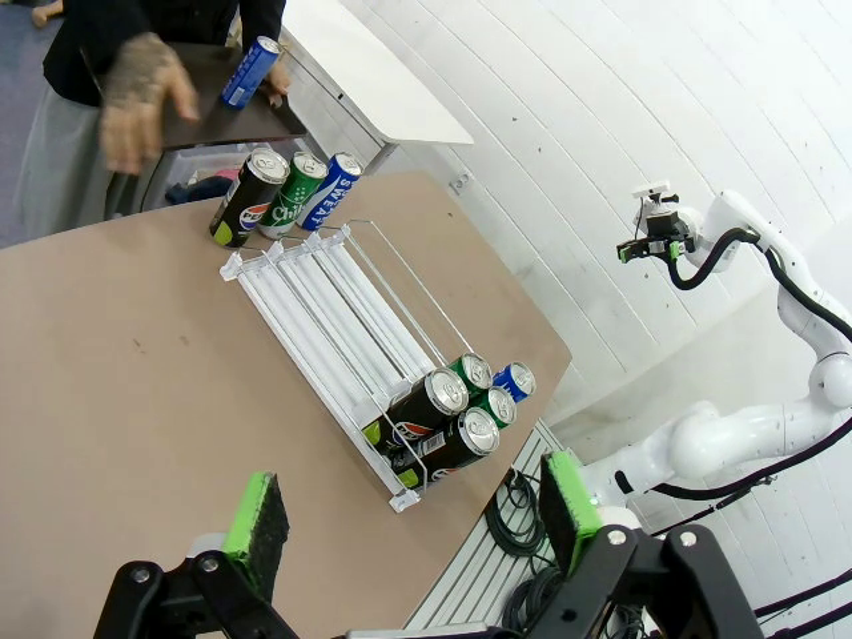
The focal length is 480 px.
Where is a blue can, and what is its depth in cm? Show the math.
Position in the image: (515, 378)
Opposite edges: (503, 369), (528, 394)
Size in pixels = √((528 - 503)² + (394 - 369)²) = 35 px
Real size ≈ 4.9 cm
Distance = focal length × real size / size in pixels = 480 × 4.9 / 35 = 67.2 cm
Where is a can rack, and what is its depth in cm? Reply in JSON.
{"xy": [336, 320], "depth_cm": 66.6}
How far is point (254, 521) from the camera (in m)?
0.124
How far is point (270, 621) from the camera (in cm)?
8.7
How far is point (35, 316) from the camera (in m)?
0.380
